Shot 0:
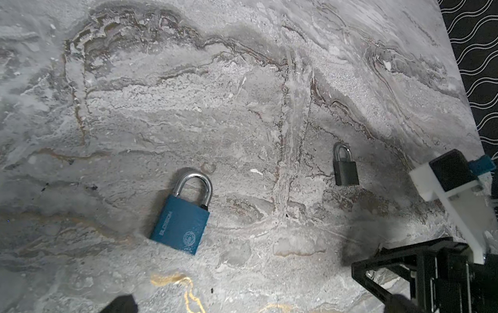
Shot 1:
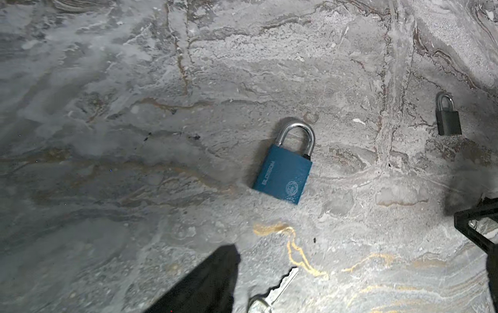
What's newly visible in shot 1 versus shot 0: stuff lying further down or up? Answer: down
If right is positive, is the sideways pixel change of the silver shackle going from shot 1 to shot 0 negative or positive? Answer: negative
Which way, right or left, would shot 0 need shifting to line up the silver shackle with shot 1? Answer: right
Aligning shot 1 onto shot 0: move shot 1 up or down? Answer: down
